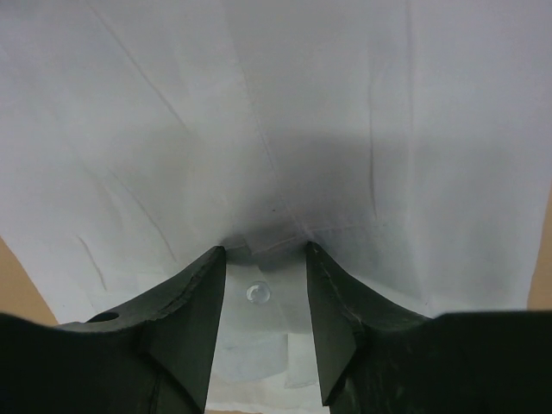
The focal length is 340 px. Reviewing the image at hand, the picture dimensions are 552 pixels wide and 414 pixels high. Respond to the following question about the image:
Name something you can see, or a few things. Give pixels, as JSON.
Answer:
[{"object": "clear button", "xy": [257, 294]}]

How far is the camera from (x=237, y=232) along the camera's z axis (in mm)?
147

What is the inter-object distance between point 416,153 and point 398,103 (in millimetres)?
19

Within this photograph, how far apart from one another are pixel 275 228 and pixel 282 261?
1.7 centimetres

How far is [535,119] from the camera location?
105mm

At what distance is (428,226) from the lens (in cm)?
13.1

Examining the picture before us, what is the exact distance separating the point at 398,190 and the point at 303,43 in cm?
6.2

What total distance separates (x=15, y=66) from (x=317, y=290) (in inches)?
5.61

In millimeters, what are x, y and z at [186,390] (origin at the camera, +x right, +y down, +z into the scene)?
(-22, 44, 82)

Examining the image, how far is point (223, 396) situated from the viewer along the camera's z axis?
0.648 feet

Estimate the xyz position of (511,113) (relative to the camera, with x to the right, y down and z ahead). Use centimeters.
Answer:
(7.3, -3.0, 10.5)

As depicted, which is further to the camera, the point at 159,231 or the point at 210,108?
the point at 159,231

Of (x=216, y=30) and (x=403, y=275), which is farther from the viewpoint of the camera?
(x=403, y=275)

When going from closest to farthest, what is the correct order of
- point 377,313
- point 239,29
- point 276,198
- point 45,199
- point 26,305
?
point 377,313 → point 239,29 → point 276,198 → point 45,199 → point 26,305

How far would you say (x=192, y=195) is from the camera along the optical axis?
0.469ft

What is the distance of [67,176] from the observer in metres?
0.154

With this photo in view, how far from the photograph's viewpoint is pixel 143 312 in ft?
0.256

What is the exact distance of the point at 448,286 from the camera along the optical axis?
0.141 meters
